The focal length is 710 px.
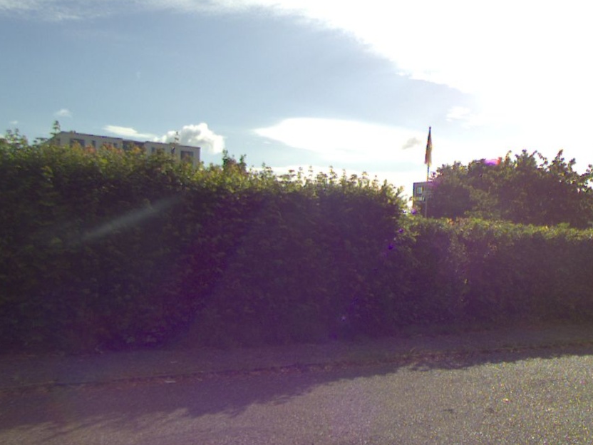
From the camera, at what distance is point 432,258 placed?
1171cm

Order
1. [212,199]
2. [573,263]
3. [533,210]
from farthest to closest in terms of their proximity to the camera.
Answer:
[533,210], [573,263], [212,199]

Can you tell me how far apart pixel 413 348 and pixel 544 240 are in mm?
5304

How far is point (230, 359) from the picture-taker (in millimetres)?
8029

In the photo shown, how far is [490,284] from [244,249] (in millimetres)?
5452

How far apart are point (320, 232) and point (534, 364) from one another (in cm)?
352

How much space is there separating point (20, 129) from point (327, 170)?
433 centimetres

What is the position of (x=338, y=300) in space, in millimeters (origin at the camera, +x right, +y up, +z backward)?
(641, -1119, -10490)

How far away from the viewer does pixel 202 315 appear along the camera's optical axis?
9265mm

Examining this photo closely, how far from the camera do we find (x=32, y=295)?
8.19 m

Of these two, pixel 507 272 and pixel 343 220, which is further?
pixel 507 272

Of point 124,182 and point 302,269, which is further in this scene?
point 302,269

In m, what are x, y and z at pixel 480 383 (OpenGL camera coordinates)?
(2.03, -1.71, -7.58)

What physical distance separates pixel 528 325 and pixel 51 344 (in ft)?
27.5

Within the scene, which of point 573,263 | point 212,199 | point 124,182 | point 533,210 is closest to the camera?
point 124,182

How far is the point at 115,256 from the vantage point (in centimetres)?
869

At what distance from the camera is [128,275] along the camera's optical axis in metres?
8.78

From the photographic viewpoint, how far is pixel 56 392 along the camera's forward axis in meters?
6.54

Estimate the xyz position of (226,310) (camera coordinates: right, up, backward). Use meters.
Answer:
(-0.92, -1.13, -9.49)

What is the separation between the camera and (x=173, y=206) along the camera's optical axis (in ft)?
29.9

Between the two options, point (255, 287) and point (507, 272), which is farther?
point (507, 272)

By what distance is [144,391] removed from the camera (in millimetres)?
6721

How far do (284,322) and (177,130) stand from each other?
9.45 feet
